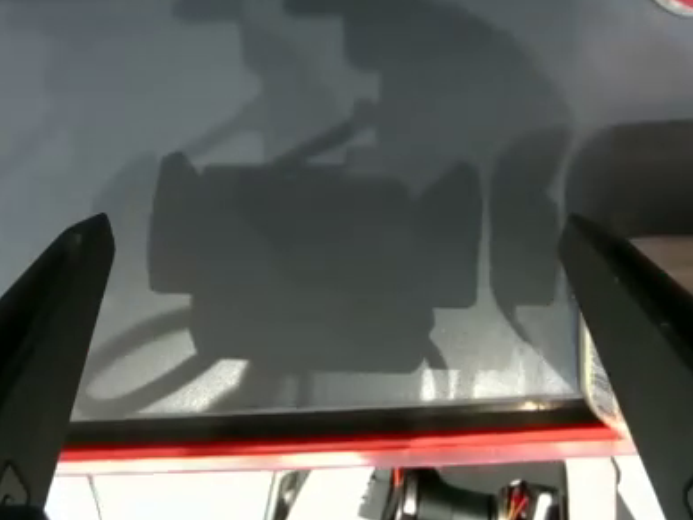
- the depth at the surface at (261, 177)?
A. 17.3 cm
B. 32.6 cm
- A. 17.3 cm
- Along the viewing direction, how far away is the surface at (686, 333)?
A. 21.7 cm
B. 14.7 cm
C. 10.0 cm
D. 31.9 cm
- C. 10.0 cm
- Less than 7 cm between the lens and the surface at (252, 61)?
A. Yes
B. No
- B. No
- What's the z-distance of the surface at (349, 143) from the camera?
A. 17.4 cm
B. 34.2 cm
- A. 17.4 cm
